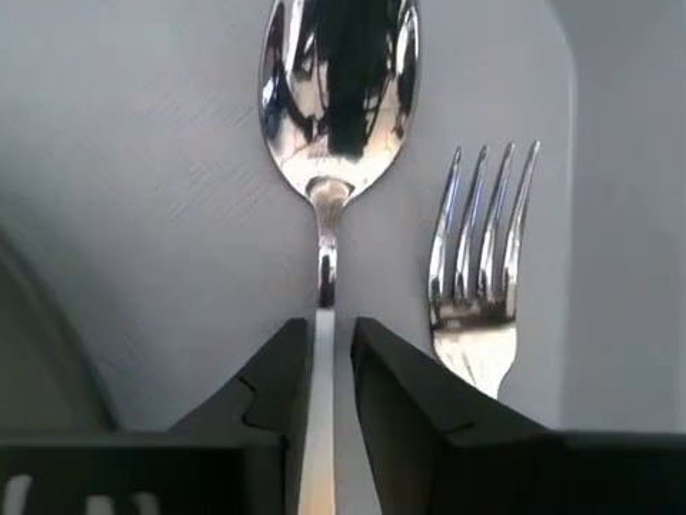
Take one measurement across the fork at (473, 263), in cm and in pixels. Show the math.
Physical span: about 1.9 cm
Edge pixels: (430, 259), (518, 269)
Span in the image = sqrt((518 - 430)^2 + (269 - 259)^2) = 89 px
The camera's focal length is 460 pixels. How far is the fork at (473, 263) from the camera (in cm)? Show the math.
Depth = focal length * physical span / span in the image = 460 * 1.9 / 89 = 9.8 cm
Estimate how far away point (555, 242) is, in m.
0.099
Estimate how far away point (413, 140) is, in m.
0.099
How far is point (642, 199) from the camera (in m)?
0.099
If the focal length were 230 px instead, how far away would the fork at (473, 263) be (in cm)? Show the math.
Depth = focal length * physical span / span in the image = 230 * 1.9 / 89 = 4.9 cm
